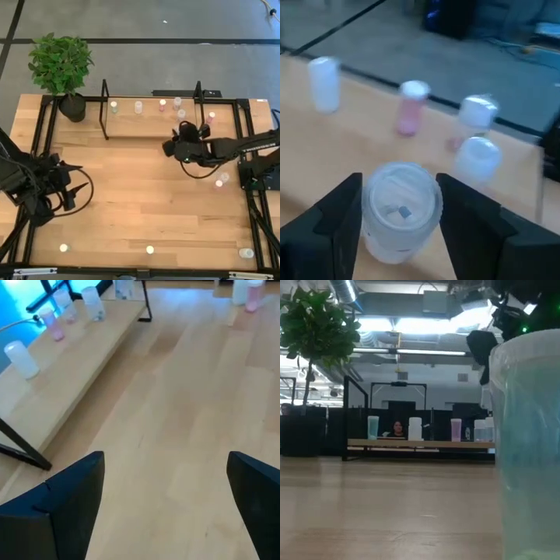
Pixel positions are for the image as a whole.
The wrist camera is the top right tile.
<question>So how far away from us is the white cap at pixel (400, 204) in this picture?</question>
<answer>9 centimeters</answer>
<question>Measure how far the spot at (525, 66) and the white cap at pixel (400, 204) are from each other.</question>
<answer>267 centimeters</answer>
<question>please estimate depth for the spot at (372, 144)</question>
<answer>28 centimeters</answer>
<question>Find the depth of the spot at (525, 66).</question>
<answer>249 centimeters</answer>
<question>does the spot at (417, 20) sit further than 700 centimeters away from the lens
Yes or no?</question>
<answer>no</answer>
